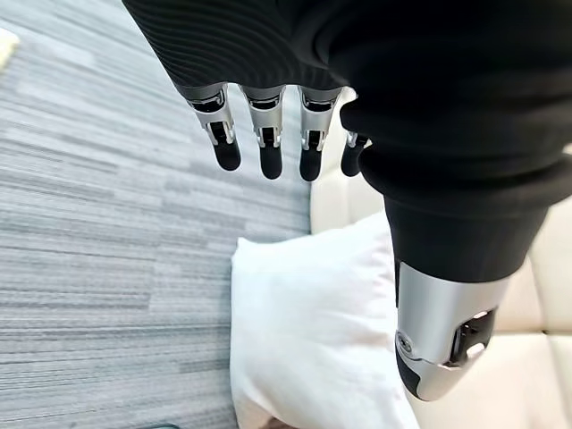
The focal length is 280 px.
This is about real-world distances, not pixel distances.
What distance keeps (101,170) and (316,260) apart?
1.513 feet

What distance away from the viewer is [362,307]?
0.44 metres

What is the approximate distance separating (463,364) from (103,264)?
60.2 centimetres

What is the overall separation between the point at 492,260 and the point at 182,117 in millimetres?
764

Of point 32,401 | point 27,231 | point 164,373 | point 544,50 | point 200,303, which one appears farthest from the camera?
point 200,303

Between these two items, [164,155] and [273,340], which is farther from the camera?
[164,155]

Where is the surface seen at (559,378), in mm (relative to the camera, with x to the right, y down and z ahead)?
(700, 393, 724)

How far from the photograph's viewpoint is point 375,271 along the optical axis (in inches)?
17.92

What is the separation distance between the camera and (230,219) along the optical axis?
27.50 inches

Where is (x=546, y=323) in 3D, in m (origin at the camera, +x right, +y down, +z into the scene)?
(0.701, 0.262, 0.768)

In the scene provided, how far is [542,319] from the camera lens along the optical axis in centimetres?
77.6

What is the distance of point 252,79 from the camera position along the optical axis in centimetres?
8.7

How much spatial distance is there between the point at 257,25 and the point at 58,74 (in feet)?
2.37

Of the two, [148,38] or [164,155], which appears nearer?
[148,38]

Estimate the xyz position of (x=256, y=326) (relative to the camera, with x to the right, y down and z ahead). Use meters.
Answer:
(-0.070, 0.189, 0.543)

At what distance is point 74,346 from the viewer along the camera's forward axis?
0.47m

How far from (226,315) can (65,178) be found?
1.359 feet

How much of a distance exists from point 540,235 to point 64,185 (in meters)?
1.19

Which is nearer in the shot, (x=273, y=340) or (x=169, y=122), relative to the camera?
(x=273, y=340)

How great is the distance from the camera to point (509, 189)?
0.05m

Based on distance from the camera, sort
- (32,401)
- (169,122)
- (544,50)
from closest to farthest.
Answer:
(544,50) < (32,401) < (169,122)

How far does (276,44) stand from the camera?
0.232ft

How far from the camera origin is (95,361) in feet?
1.57
